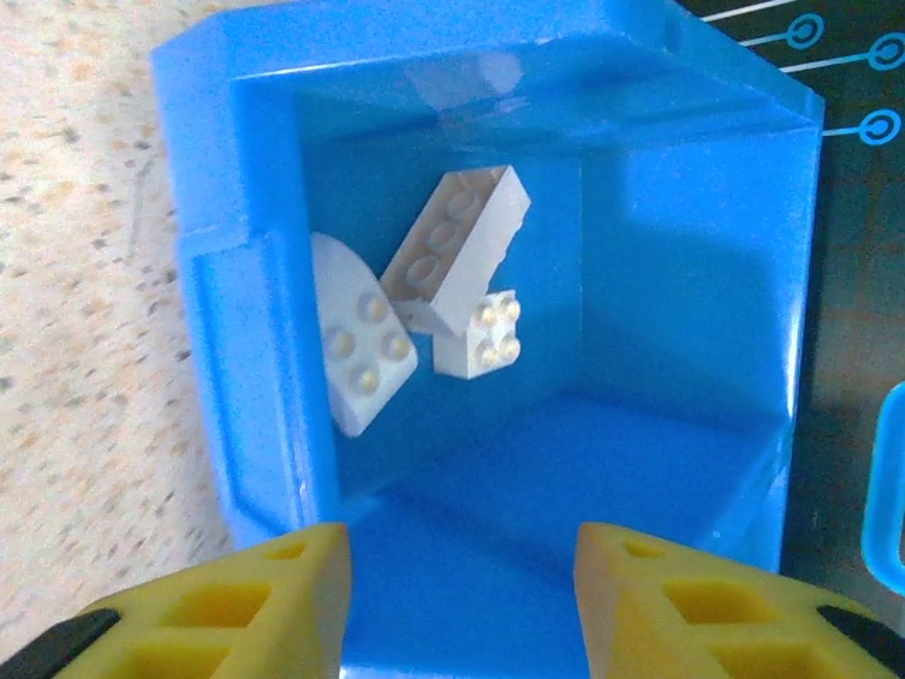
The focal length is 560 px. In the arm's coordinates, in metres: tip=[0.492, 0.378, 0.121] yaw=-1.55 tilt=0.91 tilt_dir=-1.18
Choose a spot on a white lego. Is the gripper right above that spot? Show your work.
White lego: pixel (434, 282)
Spot straight below the gripper: (299, 479)
Error right in the picture ≈ 0.070 m
Error up in the picture ≈ 0.040 m
Picture right, in the arm's axes = (cos(yaw), sin(yaw)) = (cos(-1.55), sin(-1.55)) = (0.021, -1.000)
Picture up, in the arm's axes = (-sin(yaw), cos(yaw)) = (1.000, 0.021)
Move = error right * picture right + error up * picture up = 0.070 * (0.021, -1.000) + 0.040 * (1.000, 0.021) = (0.041, -0.069) m
Goal = tip + move = (0.492, 0.378) + (0.041, -0.069) = (0.533, 0.309) m
Distance to move = sqrt(0.041^2 + (-0.069)^2) = 0.080 m
Lined up (within 0.02 m)? 0.080 >= 0.02, so no
